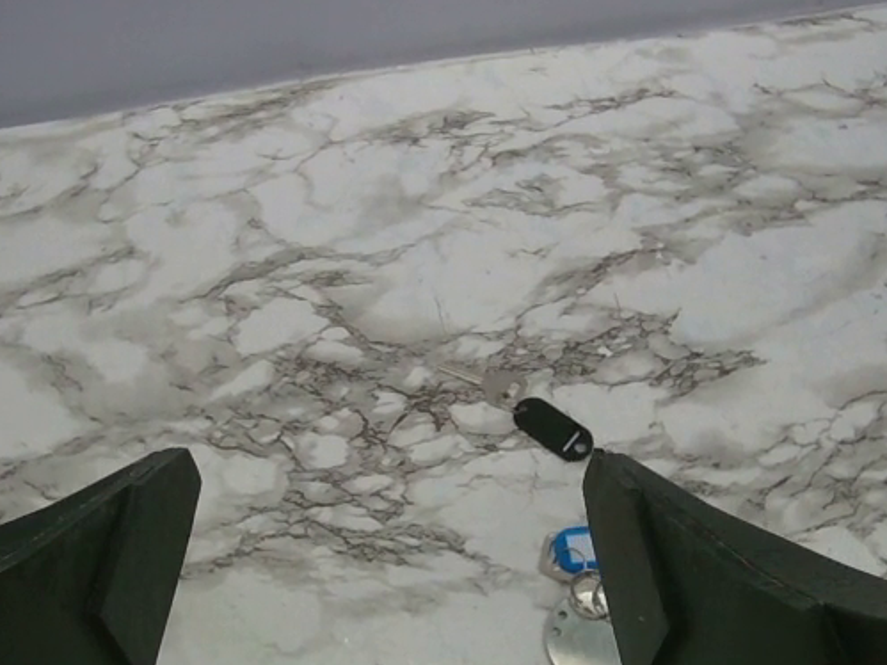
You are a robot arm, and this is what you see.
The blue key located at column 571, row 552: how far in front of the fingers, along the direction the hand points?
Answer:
Around 7.5 cm
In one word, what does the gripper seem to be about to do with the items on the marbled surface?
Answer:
Grasping
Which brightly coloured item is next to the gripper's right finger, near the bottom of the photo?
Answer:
A blue tag with metal rings is next to the right finger.
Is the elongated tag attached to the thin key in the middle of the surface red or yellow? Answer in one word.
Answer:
Black
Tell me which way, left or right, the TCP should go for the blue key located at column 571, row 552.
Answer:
Right
